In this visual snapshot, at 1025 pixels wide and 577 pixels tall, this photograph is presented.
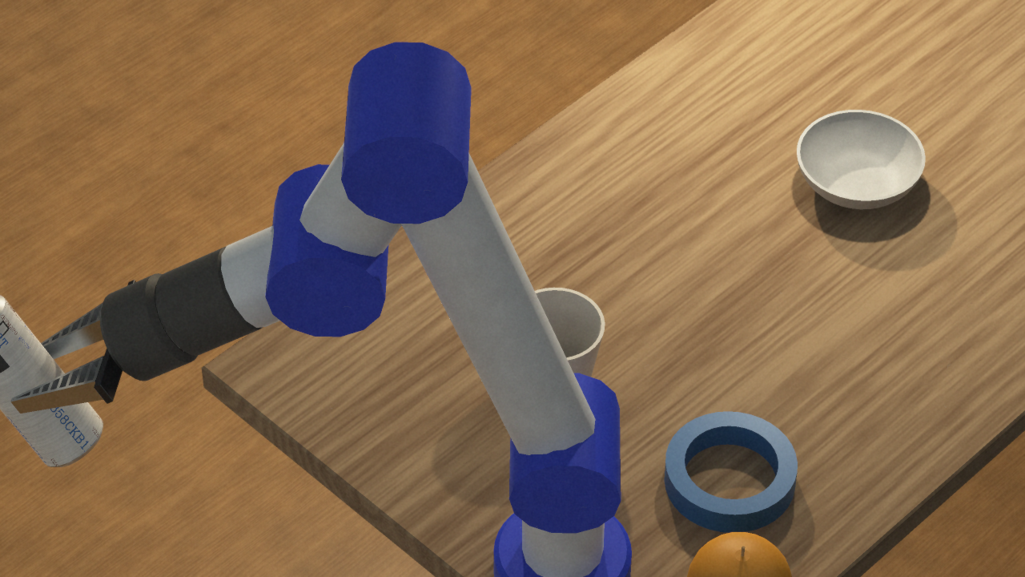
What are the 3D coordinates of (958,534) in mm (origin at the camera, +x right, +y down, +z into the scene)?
(503, 277, 3199)

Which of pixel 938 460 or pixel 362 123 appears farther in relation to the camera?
pixel 938 460

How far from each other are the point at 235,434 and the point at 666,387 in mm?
1017

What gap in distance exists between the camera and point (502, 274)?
6.444 ft

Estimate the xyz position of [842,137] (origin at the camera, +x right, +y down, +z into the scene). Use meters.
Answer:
(0.299, -0.136, 2.567)

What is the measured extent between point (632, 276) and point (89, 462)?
3.320 ft

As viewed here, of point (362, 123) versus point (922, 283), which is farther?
point (922, 283)

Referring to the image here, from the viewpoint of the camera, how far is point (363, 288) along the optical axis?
1957 millimetres

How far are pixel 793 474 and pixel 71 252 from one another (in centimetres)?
143.2

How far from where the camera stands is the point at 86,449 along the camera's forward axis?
6.877 feet

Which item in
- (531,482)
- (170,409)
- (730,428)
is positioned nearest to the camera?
(531,482)

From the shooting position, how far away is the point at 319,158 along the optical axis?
3.597 m

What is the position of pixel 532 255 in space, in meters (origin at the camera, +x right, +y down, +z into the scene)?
(0.017, -0.029, 2.488)

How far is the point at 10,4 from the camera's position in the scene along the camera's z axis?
12.434ft

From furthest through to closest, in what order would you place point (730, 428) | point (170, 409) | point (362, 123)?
point (170, 409)
point (730, 428)
point (362, 123)

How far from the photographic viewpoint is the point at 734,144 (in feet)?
8.466

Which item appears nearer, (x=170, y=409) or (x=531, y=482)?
(x=531, y=482)

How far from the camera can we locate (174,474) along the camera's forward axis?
128.09 inches

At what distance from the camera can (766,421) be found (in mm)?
2330

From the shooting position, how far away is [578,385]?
208.8 centimetres

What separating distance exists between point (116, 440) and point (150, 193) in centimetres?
39.8

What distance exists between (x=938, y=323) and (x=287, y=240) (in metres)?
0.710

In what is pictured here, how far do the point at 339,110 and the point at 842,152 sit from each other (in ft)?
3.978
